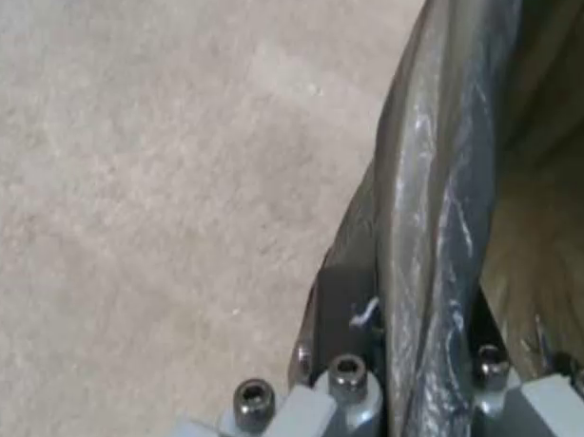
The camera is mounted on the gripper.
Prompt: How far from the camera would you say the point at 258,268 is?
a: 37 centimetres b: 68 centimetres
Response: a

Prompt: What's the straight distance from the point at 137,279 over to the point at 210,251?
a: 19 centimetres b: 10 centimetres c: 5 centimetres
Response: c

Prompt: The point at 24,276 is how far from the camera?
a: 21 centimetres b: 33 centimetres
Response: b

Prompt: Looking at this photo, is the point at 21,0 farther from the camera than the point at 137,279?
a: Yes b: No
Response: a

